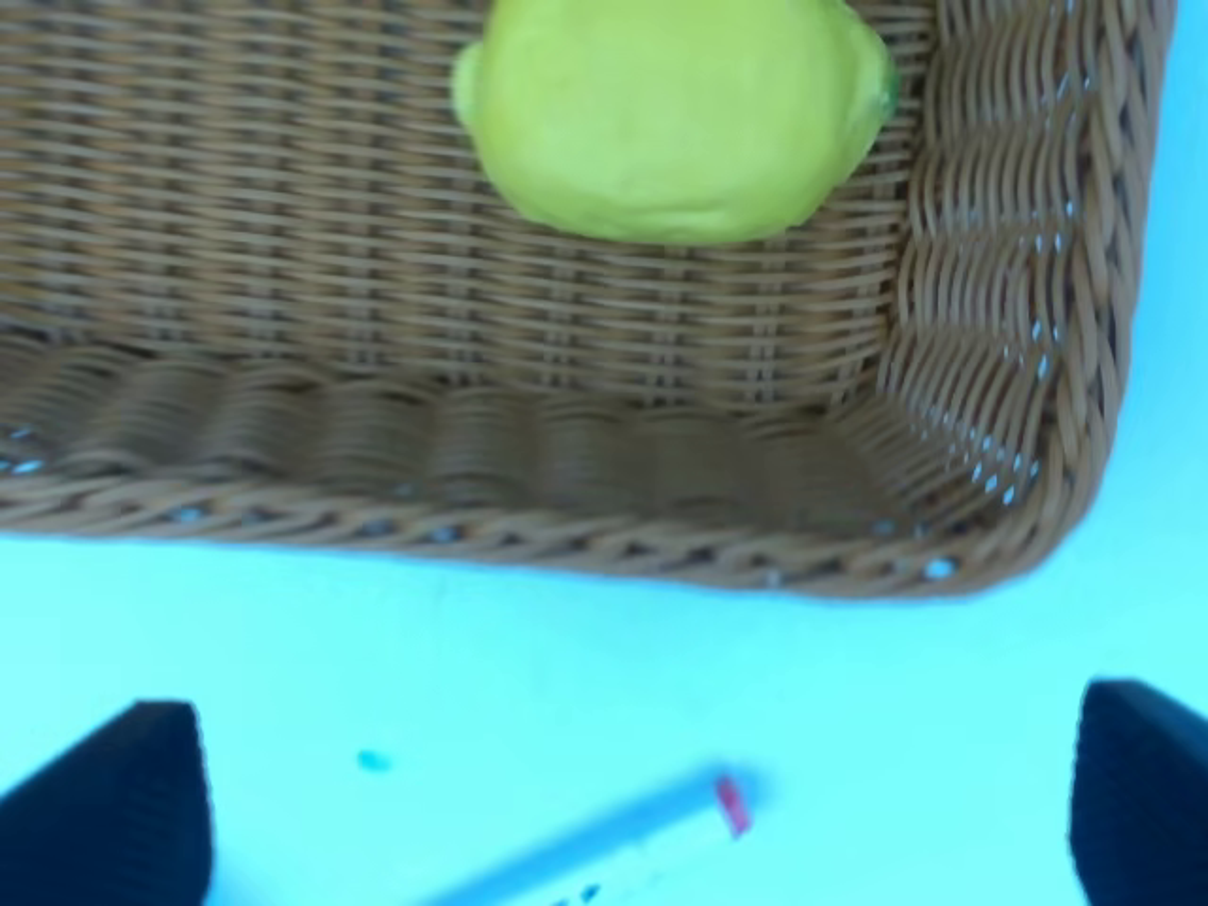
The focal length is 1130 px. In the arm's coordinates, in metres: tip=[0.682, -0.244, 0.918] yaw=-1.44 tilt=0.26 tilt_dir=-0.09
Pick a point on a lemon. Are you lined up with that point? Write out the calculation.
Lemon: at (627, 121)
Going straight down, the gripper lands at: (596, 553)
Gap right in the image ≈ 0.008 m
Gap up in the image ≈ 0.083 m
Image right, in the arm's axes = (cos(yaw), sin(yaw)) = (cos(-1.44), sin(-1.44)) = (0.130, -0.991)
Image up, in the arm's axes = (-sin(yaw), cos(yaw)) = (0.991, 0.130)
Move = gap right × image right + gap up × image up = 0.008 × (0.130, -0.991) + 0.083 × (0.991, 0.130) = (0.083, 0.003) m
Goal = tip + move = (0.682, -0.244) + (0.083, 0.003) = (0.765, -0.241) m
Length of the move = √(0.083² + 0.003²) = 0.083 m
Lined up (within 0.02 m)? 0.083 ≥ 0.02, so no
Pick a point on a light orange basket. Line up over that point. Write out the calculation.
Light orange basket: at (284, 329)
Going straight down, the gripper lands at: (596, 553)
Gap right in the image ≈ -0.074 m
Gap up in the image ≈ 0.042 m
Image right, in the arm's axes = (cos(yaw), sin(yaw)) = (cos(-1.44), sin(-1.44)) = (0.130, -0.991)
Image up, in the arm's axes = (-sin(yaw), cos(yaw)) = (0.991, 0.130)
Move = gap right × image right + gap up × image up = -0.074 × (0.130, -0.991) + 0.042 × (0.991, 0.130) = (0.032, 0.079) m
Goal = tip + move = (0.682, -0.244) + (0.032, 0.079) = (0.714, -0.165) m
Length of the move = √(0.032² + 0.079²) = 0.085 m
Lined up already (within 0.02 m)? 0.085 ≥ 0.02, so no
